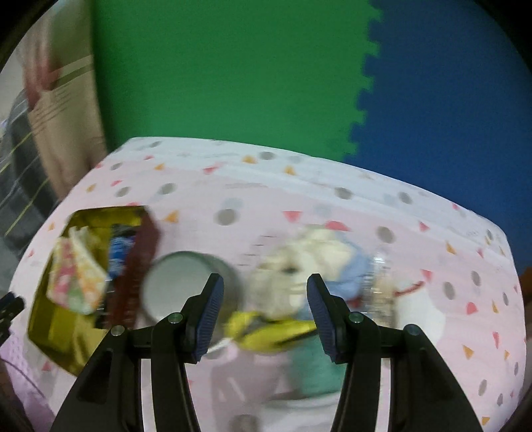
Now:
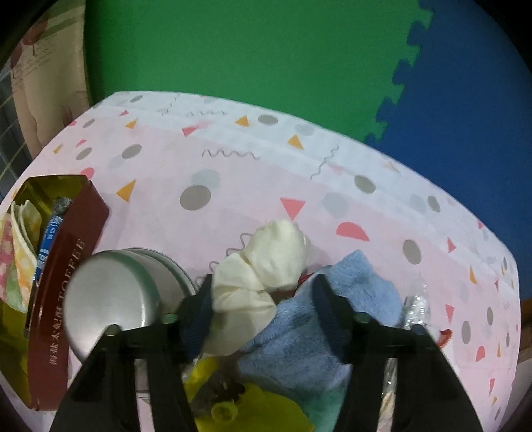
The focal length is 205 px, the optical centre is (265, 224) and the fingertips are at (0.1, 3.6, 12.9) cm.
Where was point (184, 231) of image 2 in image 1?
[223, 239]
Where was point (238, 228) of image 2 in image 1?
[260, 234]
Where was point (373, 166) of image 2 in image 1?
[350, 178]
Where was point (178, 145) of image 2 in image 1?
[204, 181]
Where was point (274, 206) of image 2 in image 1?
[281, 217]
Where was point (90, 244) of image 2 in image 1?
[150, 255]
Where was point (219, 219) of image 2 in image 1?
[246, 230]
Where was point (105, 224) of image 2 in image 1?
[160, 241]
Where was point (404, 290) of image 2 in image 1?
[381, 262]
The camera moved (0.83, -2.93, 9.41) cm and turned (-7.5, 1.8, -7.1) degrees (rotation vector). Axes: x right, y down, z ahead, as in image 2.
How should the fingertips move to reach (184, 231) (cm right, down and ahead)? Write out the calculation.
Match in image 1: (223, 239)
Lens distortion: too large to triangulate
Depth ≈ 17.2 cm
Right of the camera ≈ -7.2 cm
Down from the camera ≈ 0.6 cm
From the fingertips = (right, down, depth) − fingertips = (-7.2, 0.6, 17.2) − (0.1, 3.6, 12.9) = (-7.3, -3.0, 4.3) cm
Between the fingers? no
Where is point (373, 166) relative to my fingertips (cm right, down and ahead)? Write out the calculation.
Match in image 1: (350, 178)
Lens distortion: too large to triangulate
Depth ≈ 26.0 cm
Right of the camera ≈ 15.7 cm
Down from the camera ≈ -8.5 cm
From the fingertips = (right, down, depth) − fingertips = (15.7, -8.5, 26.0) − (0.1, 3.6, 12.9) = (15.6, -12.1, 13.1) cm
Between the fingers? no
